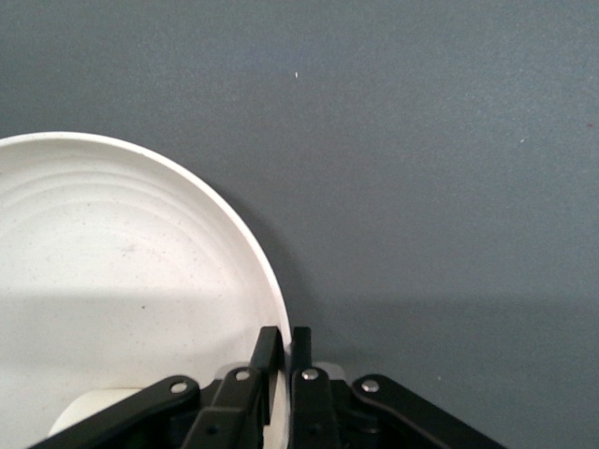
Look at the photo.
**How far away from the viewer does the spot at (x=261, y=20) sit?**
0.169 m

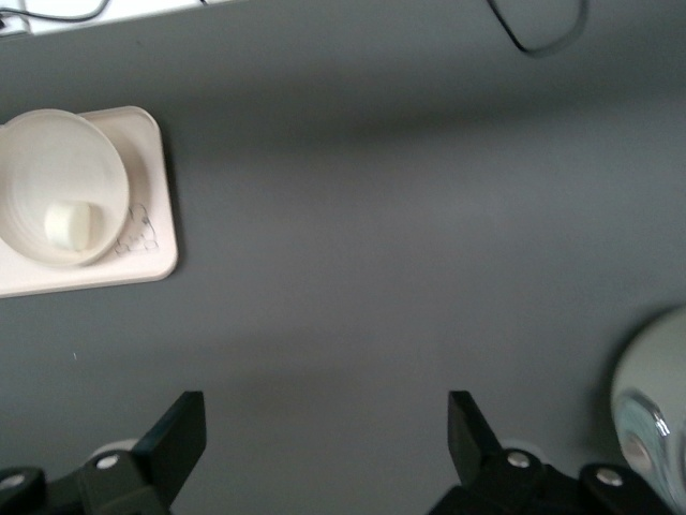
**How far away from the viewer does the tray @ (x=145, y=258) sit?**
0.547 m

